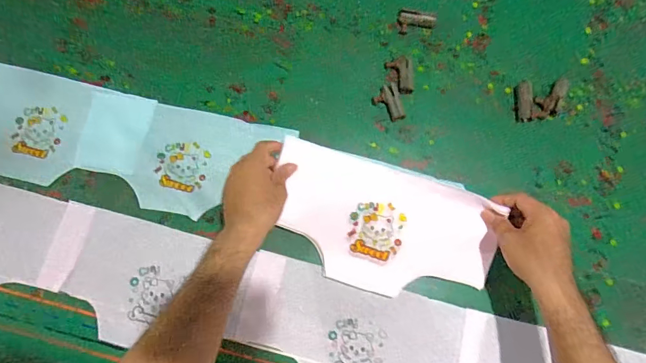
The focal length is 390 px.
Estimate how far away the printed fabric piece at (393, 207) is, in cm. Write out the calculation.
Opposite edges: (286, 198), (493, 259)
Physical size ≈ 30.1 cm
Size in the image = sqrt((493 - 286)^2 + (259 - 198)^2) = 216 px
Depth = focal length * physical size / size in the image = 390 * 30.1 / 216 = 54.3 cm
